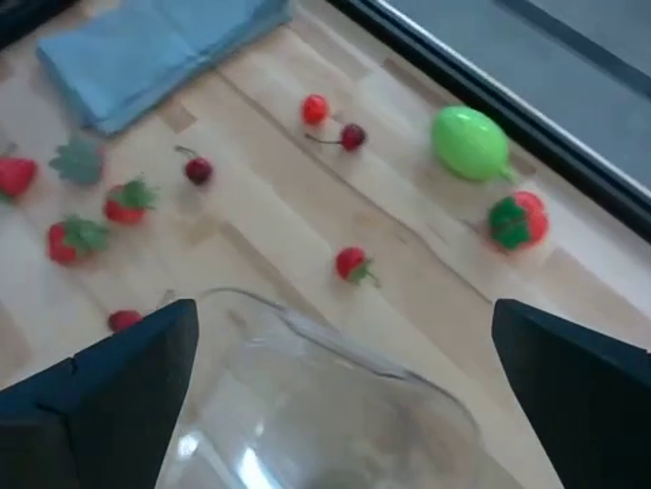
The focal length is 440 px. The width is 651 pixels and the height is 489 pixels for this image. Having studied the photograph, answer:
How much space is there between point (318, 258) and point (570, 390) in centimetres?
27.8

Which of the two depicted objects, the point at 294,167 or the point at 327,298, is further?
the point at 294,167

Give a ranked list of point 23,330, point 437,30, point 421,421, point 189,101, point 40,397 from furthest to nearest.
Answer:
point 437,30, point 189,101, point 23,330, point 421,421, point 40,397

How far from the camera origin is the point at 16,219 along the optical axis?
1.208ft

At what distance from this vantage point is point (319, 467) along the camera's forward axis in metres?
0.30

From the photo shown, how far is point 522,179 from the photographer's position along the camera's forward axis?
14.91 inches

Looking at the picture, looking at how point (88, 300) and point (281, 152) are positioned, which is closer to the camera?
point (88, 300)

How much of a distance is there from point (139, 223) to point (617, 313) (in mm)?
386

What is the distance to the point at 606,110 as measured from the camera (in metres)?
1.42

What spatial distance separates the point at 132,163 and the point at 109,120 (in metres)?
0.04

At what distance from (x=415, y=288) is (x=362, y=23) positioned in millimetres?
268

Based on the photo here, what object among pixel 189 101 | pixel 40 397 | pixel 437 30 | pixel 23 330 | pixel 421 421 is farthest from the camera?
pixel 437 30

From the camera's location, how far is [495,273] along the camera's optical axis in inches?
13.84

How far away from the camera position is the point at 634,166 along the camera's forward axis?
1.35 m

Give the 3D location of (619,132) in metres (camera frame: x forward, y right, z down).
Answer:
(1.391, 0.919, -0.350)

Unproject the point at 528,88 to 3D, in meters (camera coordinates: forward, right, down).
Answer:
(1.445, 0.660, -0.506)

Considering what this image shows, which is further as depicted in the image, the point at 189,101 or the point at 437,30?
the point at 437,30

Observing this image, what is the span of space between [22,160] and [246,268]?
0.22 m

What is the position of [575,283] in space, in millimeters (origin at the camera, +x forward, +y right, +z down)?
(348, 195, 30)

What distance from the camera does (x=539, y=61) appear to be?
1487 mm

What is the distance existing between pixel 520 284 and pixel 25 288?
1.289 feet

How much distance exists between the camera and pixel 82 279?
350 millimetres

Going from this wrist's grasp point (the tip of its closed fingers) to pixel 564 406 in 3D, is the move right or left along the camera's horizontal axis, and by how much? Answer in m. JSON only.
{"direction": "right", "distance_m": 0.037}

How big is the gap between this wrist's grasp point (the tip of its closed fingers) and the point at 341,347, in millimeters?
230

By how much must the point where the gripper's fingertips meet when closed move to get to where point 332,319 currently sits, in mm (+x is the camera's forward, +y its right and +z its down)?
(230, -3, 39)

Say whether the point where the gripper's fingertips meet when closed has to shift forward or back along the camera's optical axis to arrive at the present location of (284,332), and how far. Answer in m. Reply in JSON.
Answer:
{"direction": "forward", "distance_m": 0.227}

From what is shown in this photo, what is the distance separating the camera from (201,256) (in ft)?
1.17
